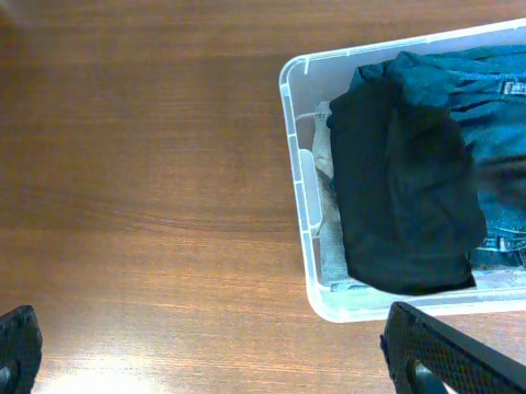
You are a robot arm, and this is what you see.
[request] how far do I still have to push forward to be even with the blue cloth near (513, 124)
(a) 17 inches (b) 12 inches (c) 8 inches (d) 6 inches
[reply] b
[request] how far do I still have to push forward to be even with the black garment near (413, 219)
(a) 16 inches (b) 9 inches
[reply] b
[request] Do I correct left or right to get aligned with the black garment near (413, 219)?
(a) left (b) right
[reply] b
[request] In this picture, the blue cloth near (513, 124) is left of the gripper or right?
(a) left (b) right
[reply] b
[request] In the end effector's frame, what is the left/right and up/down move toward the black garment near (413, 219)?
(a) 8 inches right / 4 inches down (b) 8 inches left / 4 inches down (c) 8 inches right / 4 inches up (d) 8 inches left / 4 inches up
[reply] a
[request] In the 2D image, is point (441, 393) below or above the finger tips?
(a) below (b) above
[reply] a
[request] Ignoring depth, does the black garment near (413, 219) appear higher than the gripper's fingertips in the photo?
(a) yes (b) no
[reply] a
